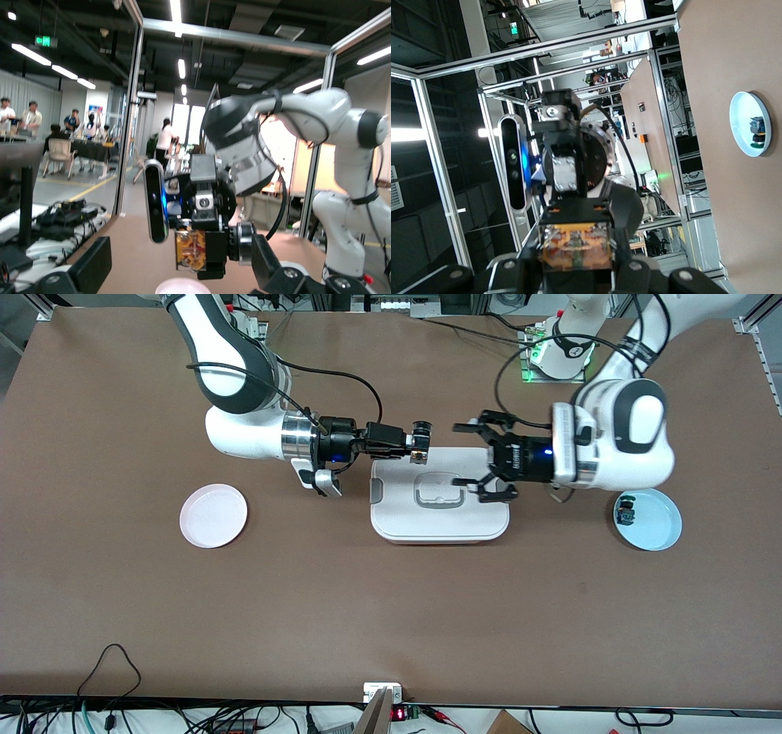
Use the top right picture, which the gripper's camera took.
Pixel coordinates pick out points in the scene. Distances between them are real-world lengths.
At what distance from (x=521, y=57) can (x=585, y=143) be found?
3.619 feet

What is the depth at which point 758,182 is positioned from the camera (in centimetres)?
81.1

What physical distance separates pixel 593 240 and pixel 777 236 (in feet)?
2.80

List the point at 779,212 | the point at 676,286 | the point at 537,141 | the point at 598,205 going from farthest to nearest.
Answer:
the point at 779,212 → the point at 537,141 → the point at 598,205 → the point at 676,286

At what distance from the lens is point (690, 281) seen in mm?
104

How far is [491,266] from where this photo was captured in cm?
12.9

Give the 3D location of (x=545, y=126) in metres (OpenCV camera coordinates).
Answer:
(-0.029, -0.015, 0.209)

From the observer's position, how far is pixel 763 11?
0.62 metres

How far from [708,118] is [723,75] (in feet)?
0.81

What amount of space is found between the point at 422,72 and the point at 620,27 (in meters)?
0.88

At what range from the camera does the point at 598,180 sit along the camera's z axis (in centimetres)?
26.5

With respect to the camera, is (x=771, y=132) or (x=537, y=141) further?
(x=771, y=132)

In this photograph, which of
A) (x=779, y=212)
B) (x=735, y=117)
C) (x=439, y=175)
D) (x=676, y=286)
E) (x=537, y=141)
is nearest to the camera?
(x=676, y=286)

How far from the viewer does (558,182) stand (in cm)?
21.1

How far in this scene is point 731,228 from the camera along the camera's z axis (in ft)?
3.55

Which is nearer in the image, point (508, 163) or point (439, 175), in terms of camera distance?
point (508, 163)

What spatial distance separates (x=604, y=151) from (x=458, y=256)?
4.218 feet

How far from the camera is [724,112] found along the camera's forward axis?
3.060 feet

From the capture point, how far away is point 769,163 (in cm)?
72.9

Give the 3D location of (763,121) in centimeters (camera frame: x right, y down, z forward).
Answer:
(44.4, -6.4, 68.6)

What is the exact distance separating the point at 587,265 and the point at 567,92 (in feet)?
0.45

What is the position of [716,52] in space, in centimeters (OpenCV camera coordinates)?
(42.4, -30.7, 89.5)

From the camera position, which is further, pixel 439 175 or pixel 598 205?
pixel 439 175
